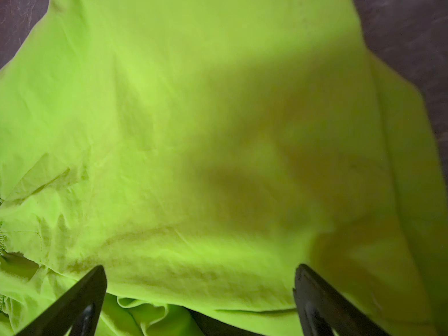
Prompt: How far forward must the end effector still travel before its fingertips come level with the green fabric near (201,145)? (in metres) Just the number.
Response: 0.067

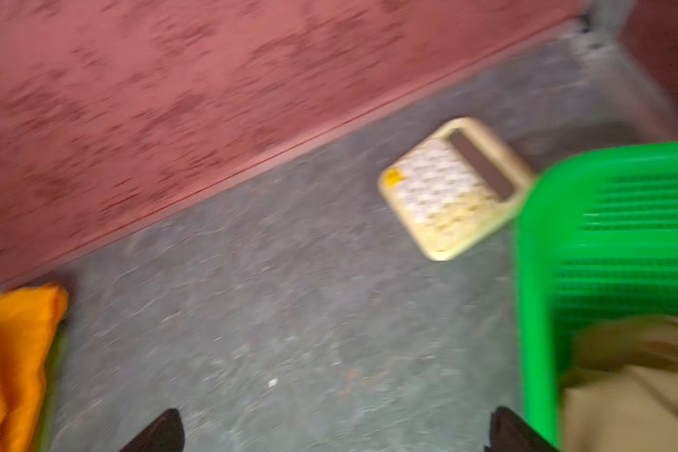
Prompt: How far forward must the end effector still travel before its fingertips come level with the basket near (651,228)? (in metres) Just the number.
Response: 0.185

